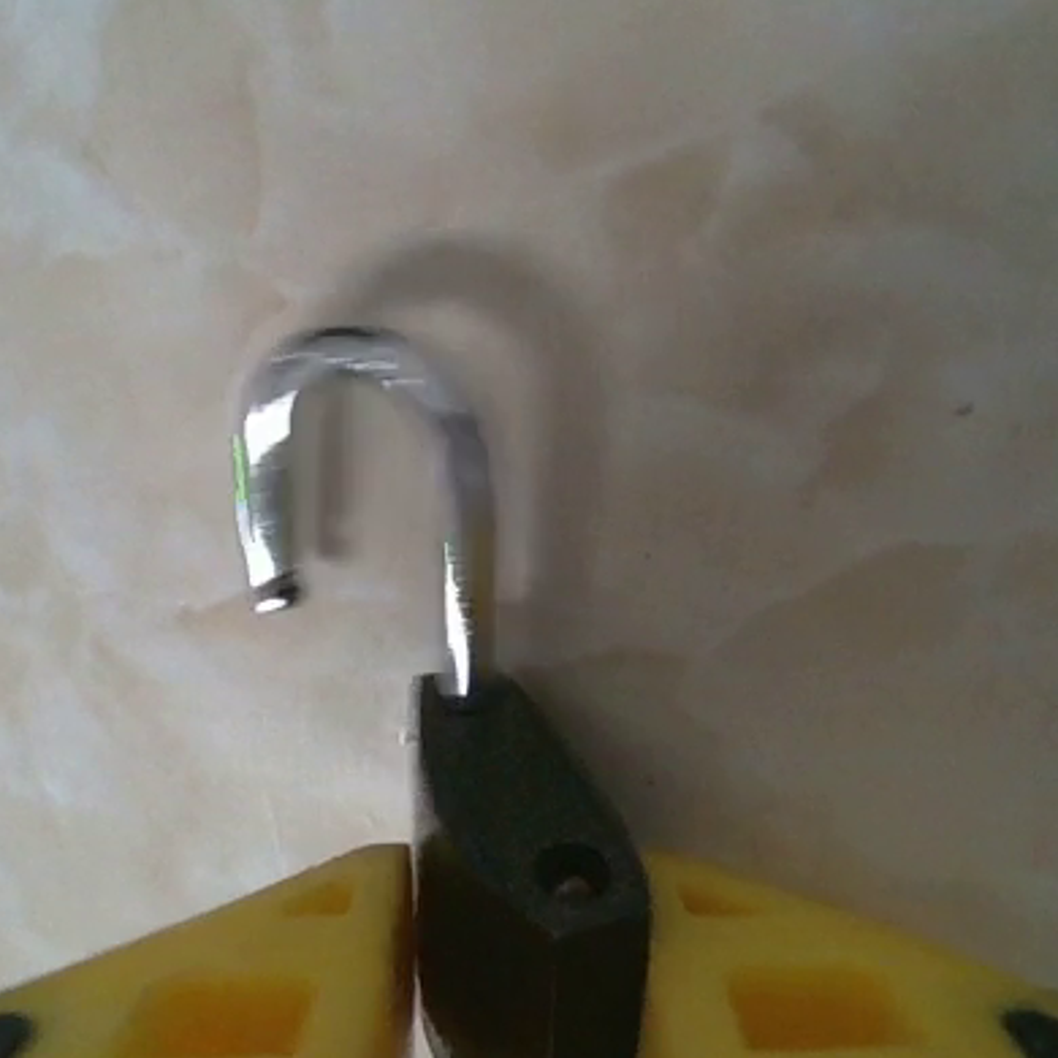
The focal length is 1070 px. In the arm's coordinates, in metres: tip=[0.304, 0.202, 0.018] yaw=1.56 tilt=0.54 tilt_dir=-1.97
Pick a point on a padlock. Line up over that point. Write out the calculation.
Padlock: pixel (524, 910)
Spot straight below the gripper: (517, 902)
Gap right in the picture ~ 0.008 m
Gap up in the picture ~ 0.012 m
Picture right, in the arm's axes = (cos(yaw), sin(yaw)) = (cos(1.56), sin(1.56)) = (0.011, 1.000)
Picture up, in the arm's axes = (-sin(yaw), cos(yaw)) = (-1.000, 0.011)
Move = gap right * picture right + gap up * picture up = 0.008 * (0.011, 1.000) + 0.012 * (-1.000, 0.011) = (-0.012, 0.008) m
New position = tip + move = (0.304, 0.202) + (-0.012, 0.008) = (0.292, 0.210) m
Length of the move = sqrt((-0.012)**2 + 0.008**2) = 0.014 m
Lined up before the move (within 0.02 m)? 0.014 < 0.02, so yes
